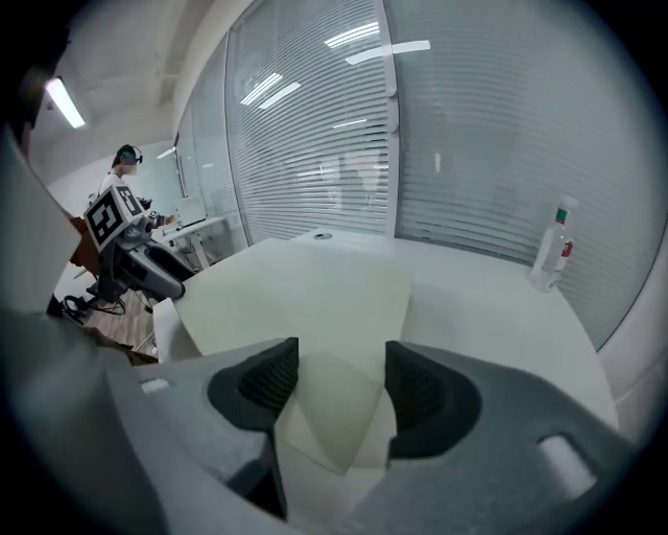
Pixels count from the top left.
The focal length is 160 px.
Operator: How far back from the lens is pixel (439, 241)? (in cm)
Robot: 43.0 centimetres
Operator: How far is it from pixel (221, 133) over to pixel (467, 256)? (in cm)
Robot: 150.0 centimetres
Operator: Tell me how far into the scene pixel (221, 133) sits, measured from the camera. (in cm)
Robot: 76.1 centimetres
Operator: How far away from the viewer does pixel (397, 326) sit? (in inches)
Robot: 4.3 inches
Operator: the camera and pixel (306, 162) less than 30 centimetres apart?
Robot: no
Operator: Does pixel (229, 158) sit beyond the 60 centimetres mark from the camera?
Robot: yes
